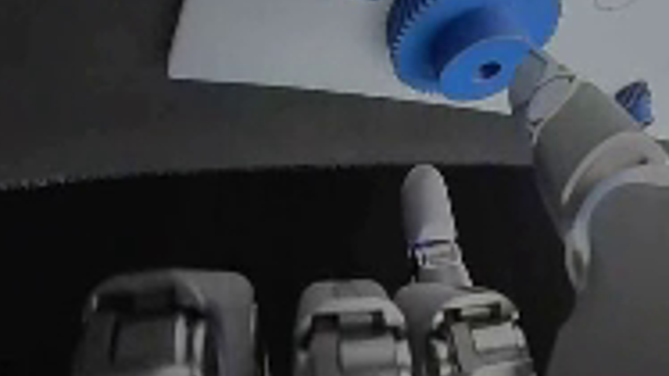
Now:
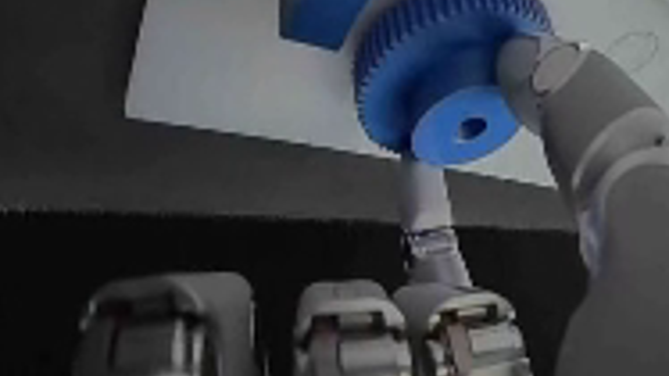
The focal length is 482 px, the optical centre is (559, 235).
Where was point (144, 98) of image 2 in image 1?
[187, 59]
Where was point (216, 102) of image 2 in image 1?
[253, 57]
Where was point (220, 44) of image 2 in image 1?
[260, 4]
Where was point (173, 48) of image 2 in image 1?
[217, 10]
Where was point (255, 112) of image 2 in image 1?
[288, 65]
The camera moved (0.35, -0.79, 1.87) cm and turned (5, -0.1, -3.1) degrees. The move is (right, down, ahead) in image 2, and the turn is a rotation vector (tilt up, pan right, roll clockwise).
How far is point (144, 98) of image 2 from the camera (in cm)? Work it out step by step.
Same point in image 1: (187, 59)
Lens distortion: too large to triangulate
Depth ≈ 9.8 cm
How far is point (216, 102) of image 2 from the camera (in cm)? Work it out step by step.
Same point in image 1: (253, 57)
Lens distortion: too large to triangulate
Depth ≈ 11.1 cm
